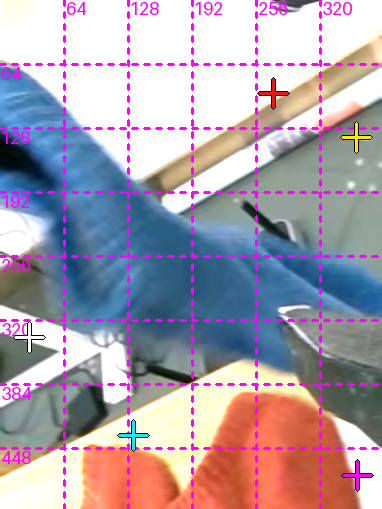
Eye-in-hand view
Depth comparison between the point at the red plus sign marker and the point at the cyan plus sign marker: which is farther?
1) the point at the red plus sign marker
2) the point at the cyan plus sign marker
1

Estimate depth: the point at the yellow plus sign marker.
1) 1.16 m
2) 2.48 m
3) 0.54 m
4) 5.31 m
1

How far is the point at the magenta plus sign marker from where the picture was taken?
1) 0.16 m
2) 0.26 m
2

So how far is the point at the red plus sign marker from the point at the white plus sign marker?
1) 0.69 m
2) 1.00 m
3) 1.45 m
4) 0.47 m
1

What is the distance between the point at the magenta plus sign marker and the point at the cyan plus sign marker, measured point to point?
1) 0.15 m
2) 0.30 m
1

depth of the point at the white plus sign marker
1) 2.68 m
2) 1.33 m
2

